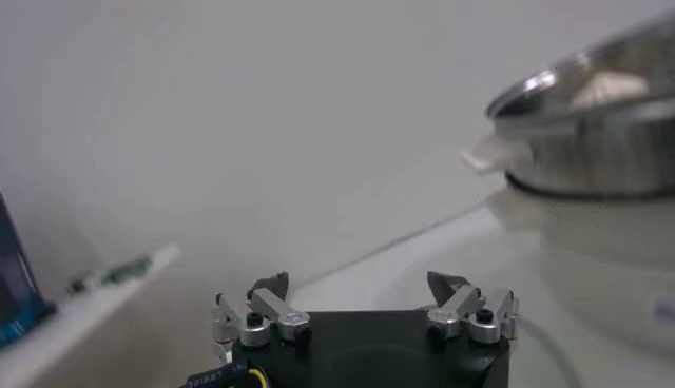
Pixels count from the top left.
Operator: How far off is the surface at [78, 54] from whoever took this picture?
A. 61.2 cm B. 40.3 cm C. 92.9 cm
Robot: A. 61.2 cm
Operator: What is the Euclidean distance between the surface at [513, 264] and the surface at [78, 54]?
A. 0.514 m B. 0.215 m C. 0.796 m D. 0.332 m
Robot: C. 0.796 m
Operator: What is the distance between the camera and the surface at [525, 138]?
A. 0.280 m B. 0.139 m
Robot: A. 0.280 m
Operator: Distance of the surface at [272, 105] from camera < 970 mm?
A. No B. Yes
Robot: B. Yes
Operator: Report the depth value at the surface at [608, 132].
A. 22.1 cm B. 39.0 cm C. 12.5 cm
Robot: A. 22.1 cm
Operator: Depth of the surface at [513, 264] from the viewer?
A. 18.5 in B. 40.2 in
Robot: A. 18.5 in
